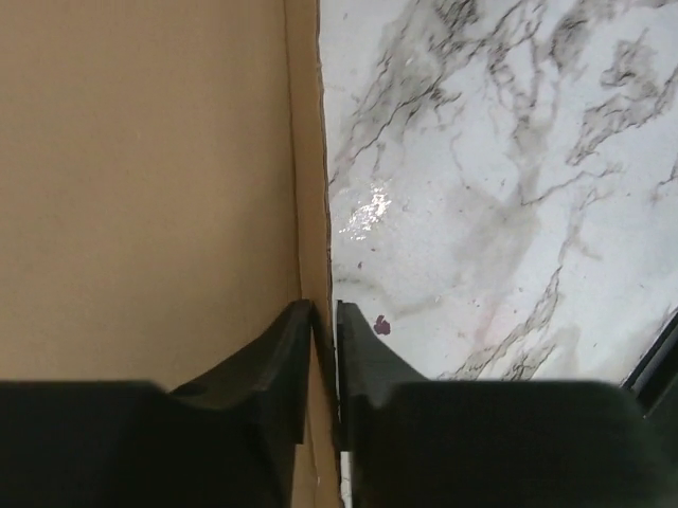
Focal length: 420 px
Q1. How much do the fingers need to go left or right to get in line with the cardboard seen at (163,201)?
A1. 6.1 cm left

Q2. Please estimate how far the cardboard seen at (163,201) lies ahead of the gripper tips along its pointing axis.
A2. 3.7 cm

